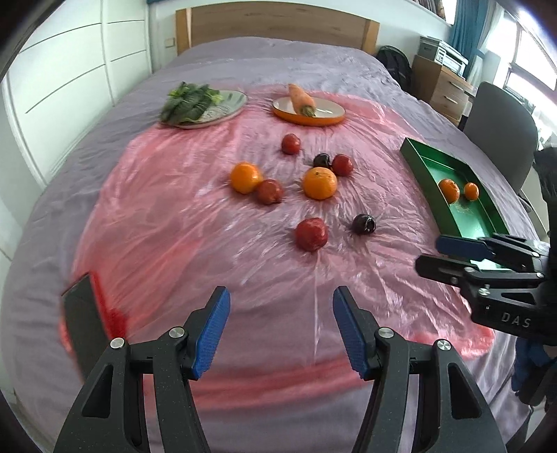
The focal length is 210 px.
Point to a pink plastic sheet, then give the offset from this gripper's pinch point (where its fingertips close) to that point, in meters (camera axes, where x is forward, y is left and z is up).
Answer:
(174,208), offset (0.103, 0.125, 0.067)

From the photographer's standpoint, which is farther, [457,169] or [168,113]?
[457,169]

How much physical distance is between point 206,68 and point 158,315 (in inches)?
40.03

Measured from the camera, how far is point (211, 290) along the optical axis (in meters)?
0.19

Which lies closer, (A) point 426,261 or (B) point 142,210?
(A) point 426,261

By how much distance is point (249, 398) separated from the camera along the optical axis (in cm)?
13.7

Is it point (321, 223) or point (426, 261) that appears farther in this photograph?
point (321, 223)

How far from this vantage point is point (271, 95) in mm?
476

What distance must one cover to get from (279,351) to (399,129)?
1.800 feet

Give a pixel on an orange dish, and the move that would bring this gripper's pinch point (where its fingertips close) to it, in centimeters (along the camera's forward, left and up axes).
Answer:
[334,116], offset (28.8, -12.6, 30.3)

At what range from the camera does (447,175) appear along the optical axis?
35.2cm

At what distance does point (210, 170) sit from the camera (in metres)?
0.28

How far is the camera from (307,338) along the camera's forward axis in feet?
0.55

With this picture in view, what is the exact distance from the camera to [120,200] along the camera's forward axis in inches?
9.28

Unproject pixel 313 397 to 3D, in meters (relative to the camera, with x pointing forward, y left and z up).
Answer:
(0.139, -0.029, -0.135)

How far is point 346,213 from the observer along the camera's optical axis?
0.836 ft

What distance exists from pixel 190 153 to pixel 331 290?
0.904ft

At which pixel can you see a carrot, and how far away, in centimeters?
[301, 99], 39.2 centimeters

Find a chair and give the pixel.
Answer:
[498,125]

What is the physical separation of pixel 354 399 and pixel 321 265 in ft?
0.45

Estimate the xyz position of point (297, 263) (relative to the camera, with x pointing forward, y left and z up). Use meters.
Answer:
(0.209, -0.018, -0.028)
